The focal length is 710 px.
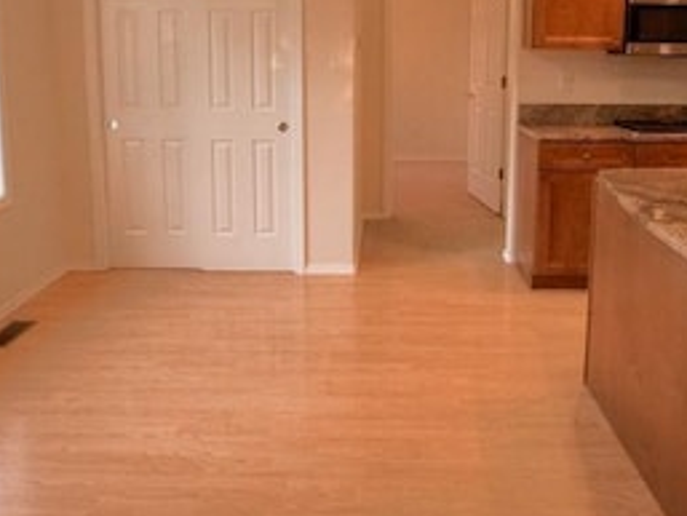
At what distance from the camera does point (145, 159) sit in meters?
4.51

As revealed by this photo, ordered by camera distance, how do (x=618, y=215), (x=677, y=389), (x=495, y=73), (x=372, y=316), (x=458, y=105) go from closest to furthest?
(x=677, y=389) → (x=618, y=215) → (x=372, y=316) → (x=495, y=73) → (x=458, y=105)

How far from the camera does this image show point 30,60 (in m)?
4.08

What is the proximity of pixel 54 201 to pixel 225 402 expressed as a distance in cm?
219

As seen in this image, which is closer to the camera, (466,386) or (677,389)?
(677,389)

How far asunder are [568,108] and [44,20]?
326 centimetres

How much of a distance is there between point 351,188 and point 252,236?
70cm

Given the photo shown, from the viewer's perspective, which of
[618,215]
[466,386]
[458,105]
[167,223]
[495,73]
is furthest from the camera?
[458,105]

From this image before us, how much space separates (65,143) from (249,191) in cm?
117

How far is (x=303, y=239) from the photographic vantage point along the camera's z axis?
4.51m

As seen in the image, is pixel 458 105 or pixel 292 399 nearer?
pixel 292 399

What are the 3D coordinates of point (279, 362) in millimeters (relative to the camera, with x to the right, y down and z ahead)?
(-272, 443, 3345)

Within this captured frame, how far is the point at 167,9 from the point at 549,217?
2.60 meters

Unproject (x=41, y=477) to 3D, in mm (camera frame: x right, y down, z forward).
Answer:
(-975, 691, 2566)

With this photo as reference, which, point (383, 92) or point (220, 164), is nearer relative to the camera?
point (220, 164)

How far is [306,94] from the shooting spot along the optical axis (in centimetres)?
426

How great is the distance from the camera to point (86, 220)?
182 inches

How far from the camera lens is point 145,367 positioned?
333 centimetres

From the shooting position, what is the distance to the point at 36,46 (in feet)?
13.5

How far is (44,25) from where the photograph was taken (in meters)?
4.19

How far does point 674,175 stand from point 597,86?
1.91 metres

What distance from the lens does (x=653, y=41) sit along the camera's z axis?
3.93 metres

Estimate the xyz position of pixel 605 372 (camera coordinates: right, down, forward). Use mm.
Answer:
(1028, 430, 2770)
